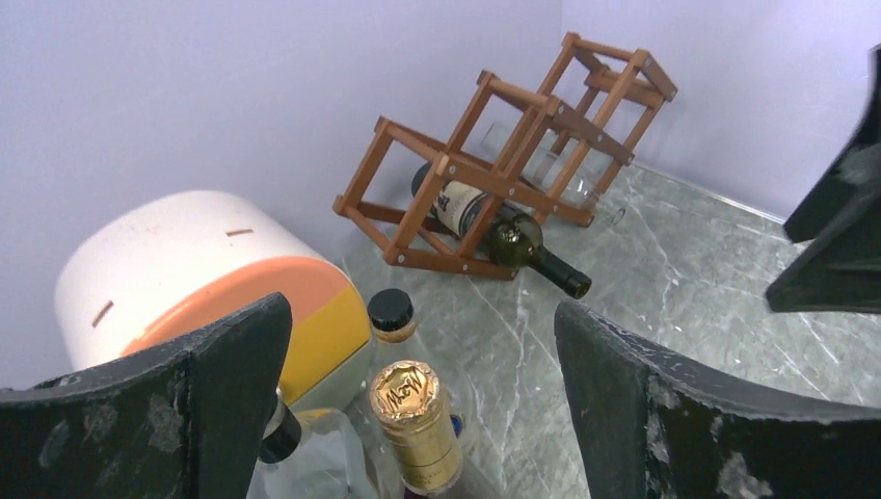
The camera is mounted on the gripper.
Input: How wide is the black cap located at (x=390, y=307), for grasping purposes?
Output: 2.7 centimeters
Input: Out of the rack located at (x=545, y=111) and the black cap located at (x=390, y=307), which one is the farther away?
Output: the rack
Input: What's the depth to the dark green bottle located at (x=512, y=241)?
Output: 54.1 centimeters
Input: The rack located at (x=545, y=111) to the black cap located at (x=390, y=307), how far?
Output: 31.7 centimeters
